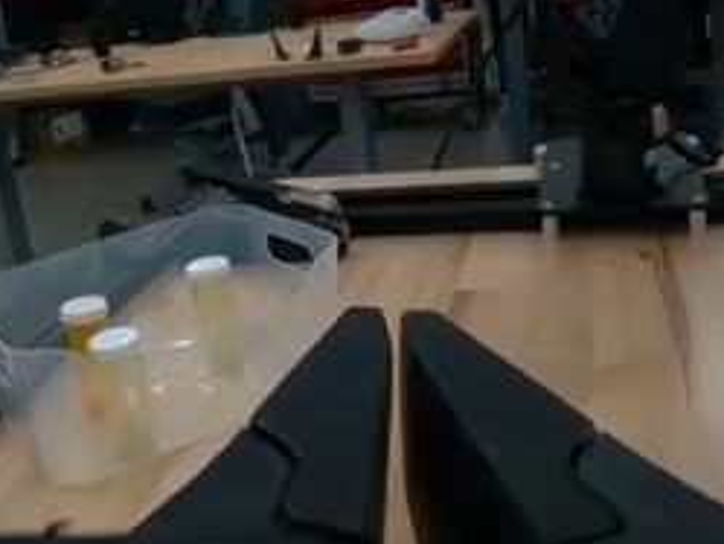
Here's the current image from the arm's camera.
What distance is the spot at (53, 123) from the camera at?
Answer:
3856 mm
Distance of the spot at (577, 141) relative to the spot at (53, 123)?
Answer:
3433 mm
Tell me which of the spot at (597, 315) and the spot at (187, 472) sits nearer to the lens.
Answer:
the spot at (187, 472)
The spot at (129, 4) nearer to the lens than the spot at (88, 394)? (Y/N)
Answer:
N
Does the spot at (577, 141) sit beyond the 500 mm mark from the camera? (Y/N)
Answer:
Y
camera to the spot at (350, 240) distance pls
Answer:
789 mm
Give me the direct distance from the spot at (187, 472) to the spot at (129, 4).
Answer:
2616 mm
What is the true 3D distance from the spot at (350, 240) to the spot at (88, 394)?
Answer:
349 mm
